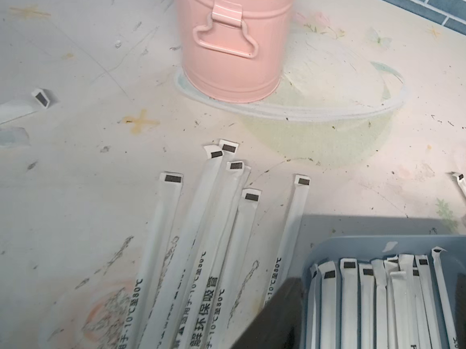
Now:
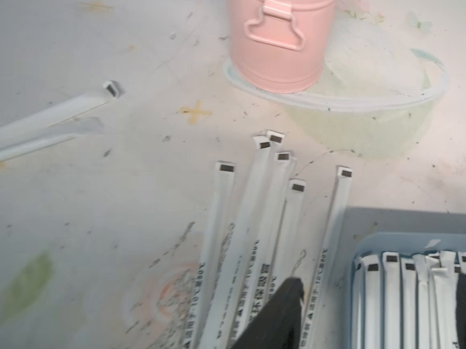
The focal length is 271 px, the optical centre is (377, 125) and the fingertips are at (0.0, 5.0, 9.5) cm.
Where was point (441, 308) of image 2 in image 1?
[399, 311]
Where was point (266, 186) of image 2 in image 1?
[216, 196]
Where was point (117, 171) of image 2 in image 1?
[44, 184]
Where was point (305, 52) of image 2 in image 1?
[259, 59]
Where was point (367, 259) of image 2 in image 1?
[324, 266]
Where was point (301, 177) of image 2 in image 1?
[255, 187]
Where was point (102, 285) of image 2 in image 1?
[16, 311]
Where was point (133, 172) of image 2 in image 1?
[63, 185]
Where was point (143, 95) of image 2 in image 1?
[80, 104]
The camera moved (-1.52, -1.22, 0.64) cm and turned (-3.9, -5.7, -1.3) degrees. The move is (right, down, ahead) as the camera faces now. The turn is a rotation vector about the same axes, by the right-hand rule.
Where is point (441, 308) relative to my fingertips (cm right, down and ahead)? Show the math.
Same point in image 1: (399, 311)
Lens distortion: small
Without the rotation = (399, 311) rotated by (3.9, 5.7, 1.3) degrees = (421, 288)
Disparity in x = 421 - 441 = -20 px
Pixels from centre = 421 - 377 = 44 px
Depth = (focal length · move right - pixels from centre · move ahead) / disparity = (271 · (-1.52) - 44 · 0.64) / (-20) = (-411.92 - 28.16) / (-20) = -440.08 / (-20) = 22.0 cm
Right of the camera ≈ 5.2 cm
Down from the camera ≈ 13.9 cm
Offset = (right, down, depth) - fingertips = (5.2, 13.9, 22.0) - (0.0, 5.0, 9.5) = (5.2, 8.9, 12.5) cm
Is that point where the fingertips would close? no
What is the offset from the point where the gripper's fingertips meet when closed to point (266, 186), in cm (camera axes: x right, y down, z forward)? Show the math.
Same point in image 1: (216, 196)
Lens distortion: small
Without the rotation = (216, 196) rotated by (3.9, 5.7, 1.3) degrees = (251, 170)
Disparity in y = 170 - 186 = -16 px
Pixels from centre = 170 - 125 = 45 px
Depth = (focal length · move down - pixels from centre · move ahead) / disparity = (271 · (-1.22) - 45 · 0.64) / (-16) = (-330.62 - 28.8) / (-16) = -359.42 / (-16) = 22.5 cm
Right of the camera ≈ -9.2 cm
Down from the camera ≈ 4.7 cm
Offset = (right, down, depth) - fingertips = (-9.2, 4.7, 22.5) - (0.0, 5.0, 9.5) = (-9.2, -0.3, 13.0) cm
Is that point where the fingertips would close? no
